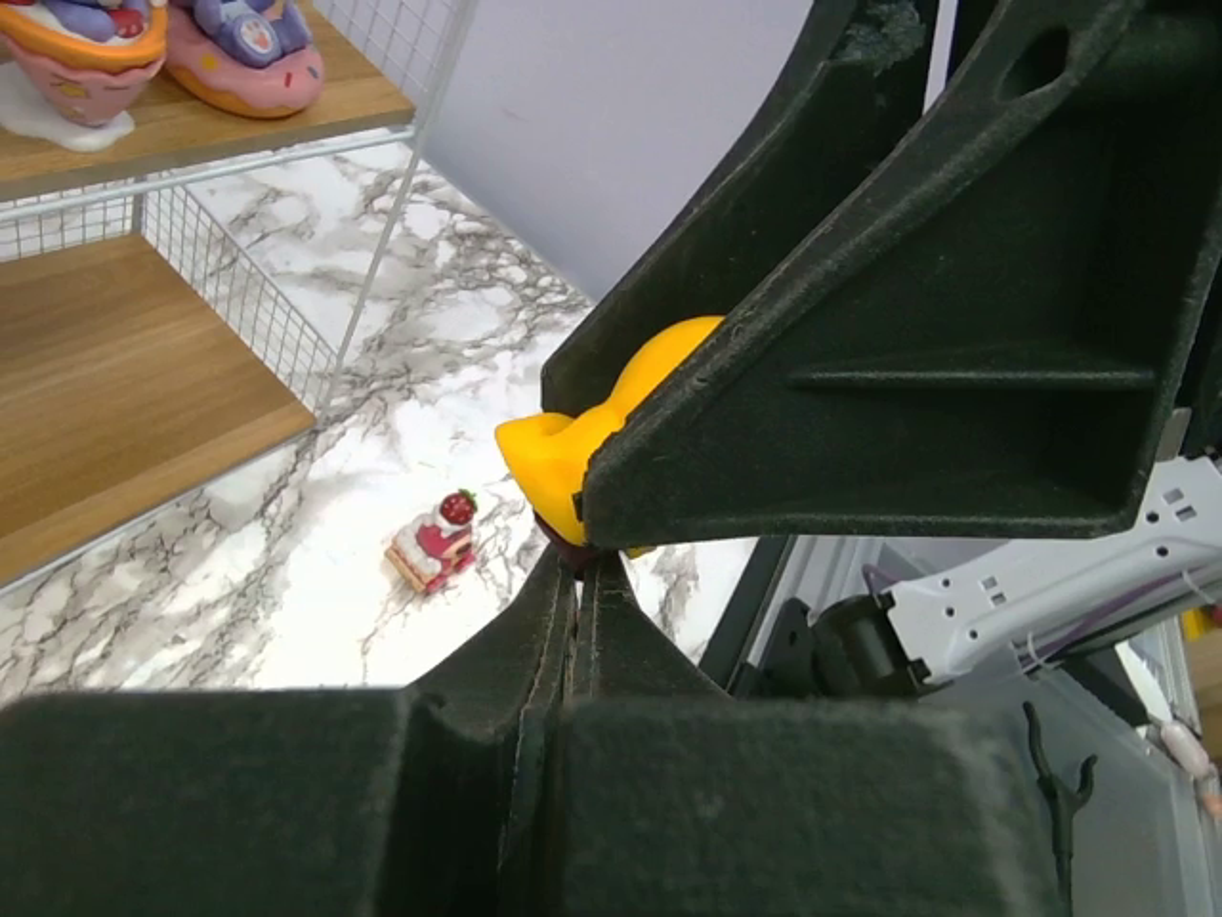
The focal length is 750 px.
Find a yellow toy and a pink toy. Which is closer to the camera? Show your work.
Yellow toy: pixel (545, 447), depth: about 12.3 cm
Pink toy: pixel (434, 549), depth: about 47.4 cm
Depths: 12.3 < 47.4
Closer: yellow toy
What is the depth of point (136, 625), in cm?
40.1
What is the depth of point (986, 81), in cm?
9.0
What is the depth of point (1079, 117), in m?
0.092
